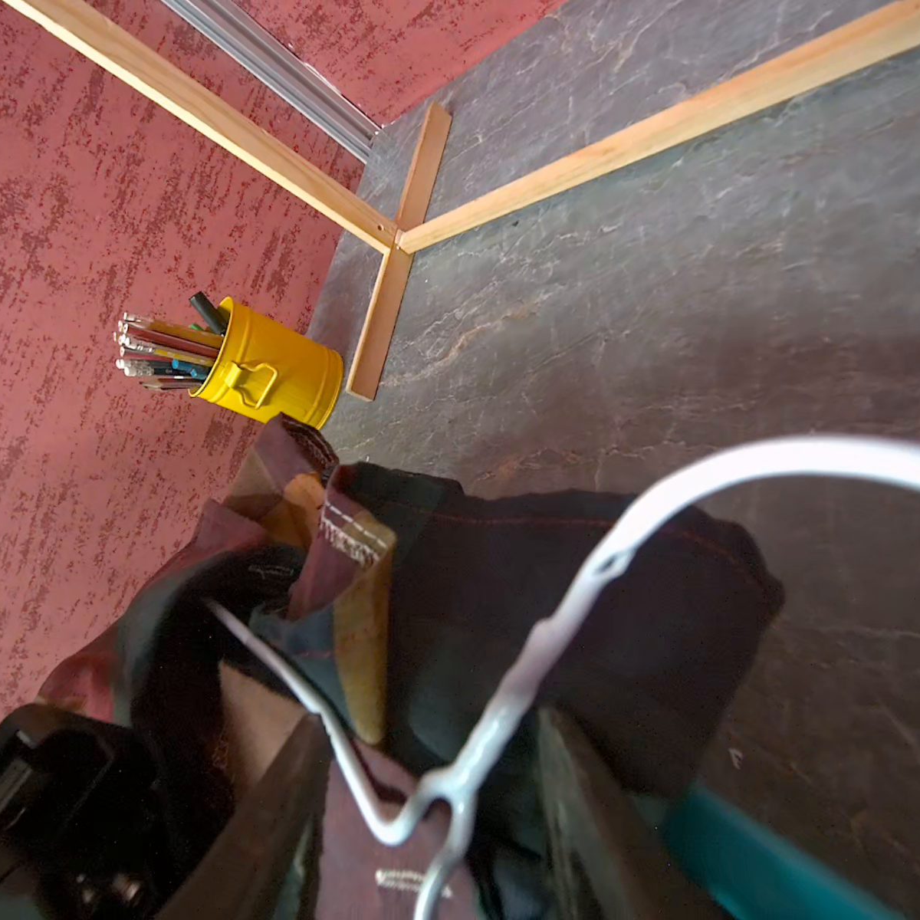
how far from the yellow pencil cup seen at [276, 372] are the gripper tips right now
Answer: 40.5 centimeters in a straight line.
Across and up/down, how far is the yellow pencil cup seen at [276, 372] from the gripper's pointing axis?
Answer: It's 13.8 centimeters left and 5.9 centimeters down in the gripper's frame.
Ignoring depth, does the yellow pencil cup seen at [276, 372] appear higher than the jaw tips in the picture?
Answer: Yes.
